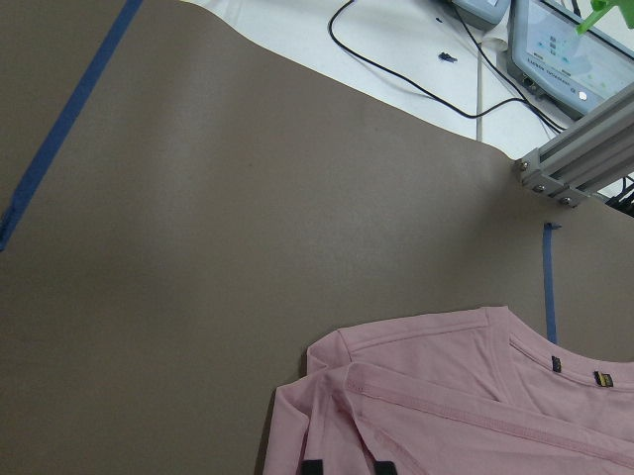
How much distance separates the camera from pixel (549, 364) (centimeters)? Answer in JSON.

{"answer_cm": 36.8}

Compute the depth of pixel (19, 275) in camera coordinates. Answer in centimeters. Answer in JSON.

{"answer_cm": 25.1}

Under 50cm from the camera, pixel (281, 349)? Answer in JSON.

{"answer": true}

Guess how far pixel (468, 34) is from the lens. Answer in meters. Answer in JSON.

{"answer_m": 0.696}

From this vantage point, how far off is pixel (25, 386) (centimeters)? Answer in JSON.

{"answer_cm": 23.3}

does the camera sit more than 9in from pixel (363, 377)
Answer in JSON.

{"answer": true}

